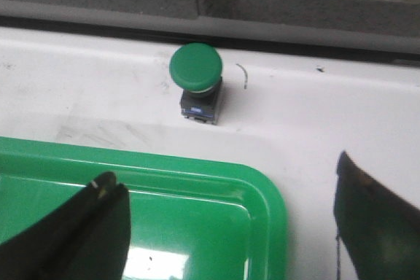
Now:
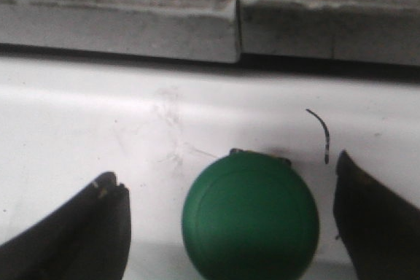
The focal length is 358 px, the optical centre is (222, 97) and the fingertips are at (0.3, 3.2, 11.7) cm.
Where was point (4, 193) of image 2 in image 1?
[67, 99]
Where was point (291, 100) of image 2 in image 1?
[228, 59]
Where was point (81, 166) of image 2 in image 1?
[113, 87]
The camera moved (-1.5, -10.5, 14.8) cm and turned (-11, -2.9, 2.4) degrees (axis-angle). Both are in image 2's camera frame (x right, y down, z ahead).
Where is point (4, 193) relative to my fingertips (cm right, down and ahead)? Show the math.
Match in image 1: (67, 99)
Lens distortion: small
Without the rotation = (67, 99) rotated by (11, 2.9, -2.4) degrees = (85, 36)
Shift in y = 36 - 193 = -157 px
Pixels from centre = 36 - 97 = -61 px
Depth = (focal length * move down - pixels from centre * move ahead) / shift = (358 * (-10.5) - (-61) * 14.8) / (-157) = (-3759 - (-902.8)) / (-157) = -2856.2 / (-157) = 18.2 cm
Right of the camera = (x - centre x) * depth / focal length = (4 - 222) * 18.2 / 358 = -11.1 cm
Down from the camera = (y - centre y) * depth / focal length = (193 - 97) * 18.2 / 358 = 4.9 cm
From the fingertips = (right, down, depth) - fingertips = (-11.1, 4.9, 18.2) - (0.3, 3.2, 11.7) = (-11.4, 1.7, 6.5) cm
If I closed now, would that point be between the fingertips? no
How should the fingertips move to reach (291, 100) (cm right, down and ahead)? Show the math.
Match in image 1: (228, 59)
Lens distortion: small
Without the rotation = (228, 59) rotated by (11, 2.9, -2.4) degrees = (244, -14)
Shift in y = -14 - 100 = -114 px
Pixels from centre = -14 - 97 = -111 px
Depth = (focal length * move down - pixels from centre * move ahead) / shift = (358 * (-10.5) - (-111) * 14.8) / (-114) = (-3759 - (-1642.8)) / (-114) = -2116.2 / (-114) = 18.6 cm
Right of the camera = (x - centre x) * depth / focal length = (291 - 222) * 18.6 / 358 = 3.6 cm
Down from the camera = (y - centre y) * depth / focal length = (100 - 97) * 18.6 / 358 = 0.2 cm
From the fingertips = (right, down, depth) - fingertips = (3.6, 0.2, 18.6) - (0.3, 3.2, 11.7) = (3.3, -3.0, 6.9) cm
If I closed now, would that point be between the fingertips? no
